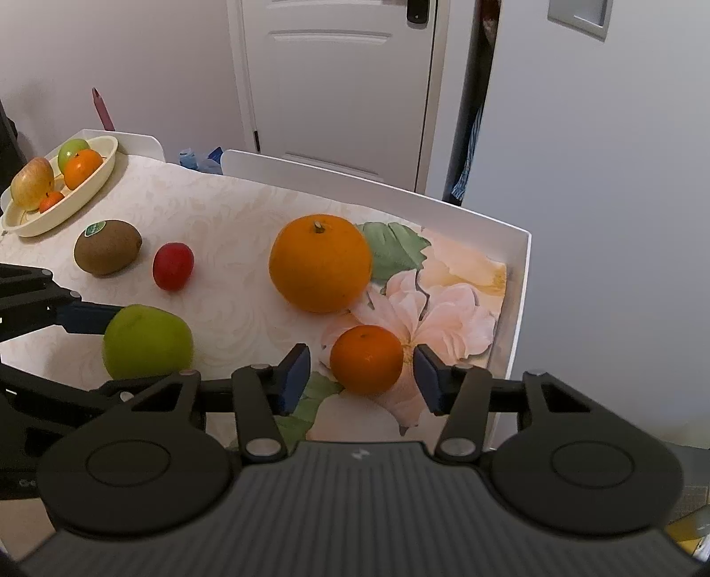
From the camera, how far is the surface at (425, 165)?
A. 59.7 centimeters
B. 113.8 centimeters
B
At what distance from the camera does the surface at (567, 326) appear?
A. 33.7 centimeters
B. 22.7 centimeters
A
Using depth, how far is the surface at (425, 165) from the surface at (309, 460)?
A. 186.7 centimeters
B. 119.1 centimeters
B
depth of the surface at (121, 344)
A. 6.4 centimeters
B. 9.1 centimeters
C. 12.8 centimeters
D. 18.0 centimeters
C
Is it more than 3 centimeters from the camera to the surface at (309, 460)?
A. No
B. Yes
B
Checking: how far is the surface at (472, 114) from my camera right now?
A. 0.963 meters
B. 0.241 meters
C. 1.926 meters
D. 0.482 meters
B
